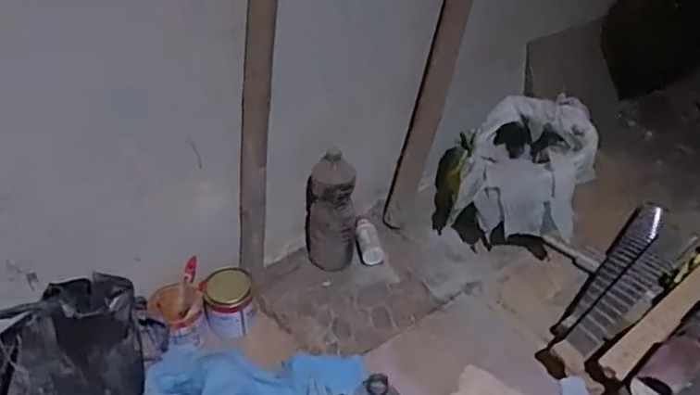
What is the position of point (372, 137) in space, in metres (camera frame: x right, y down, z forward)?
(0.053, -0.139, 1.417)

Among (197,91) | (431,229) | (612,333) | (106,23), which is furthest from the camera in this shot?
(431,229)

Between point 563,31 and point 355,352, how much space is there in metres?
1.020

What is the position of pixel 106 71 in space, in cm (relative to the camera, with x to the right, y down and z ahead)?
(-37.6, -19.4, 94.3)

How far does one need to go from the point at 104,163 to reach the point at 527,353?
2.962 feet

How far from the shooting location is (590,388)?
1.180m

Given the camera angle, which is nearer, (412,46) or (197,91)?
(197,91)

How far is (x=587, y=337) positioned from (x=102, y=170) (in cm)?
97.6

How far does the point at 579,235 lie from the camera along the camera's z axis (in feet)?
5.560

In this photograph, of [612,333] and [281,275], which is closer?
[612,333]

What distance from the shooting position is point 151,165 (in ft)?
3.659

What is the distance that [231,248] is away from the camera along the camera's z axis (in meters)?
1.270

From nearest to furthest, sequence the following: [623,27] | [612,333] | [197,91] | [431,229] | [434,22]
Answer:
[197,91], [612,333], [434,22], [431,229], [623,27]

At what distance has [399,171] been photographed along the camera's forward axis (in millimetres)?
1504

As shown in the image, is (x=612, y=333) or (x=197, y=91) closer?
(x=197, y=91)

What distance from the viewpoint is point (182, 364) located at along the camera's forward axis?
1148mm

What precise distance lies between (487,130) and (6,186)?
96.7 cm

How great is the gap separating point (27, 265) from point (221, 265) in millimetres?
363

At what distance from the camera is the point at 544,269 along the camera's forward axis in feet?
4.756

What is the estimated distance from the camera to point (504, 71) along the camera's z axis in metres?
1.641

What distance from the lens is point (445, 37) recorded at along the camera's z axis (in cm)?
139.6

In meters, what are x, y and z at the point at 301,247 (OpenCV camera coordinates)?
(-0.115, 0.118, 1.448)

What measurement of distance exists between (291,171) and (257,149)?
137 millimetres
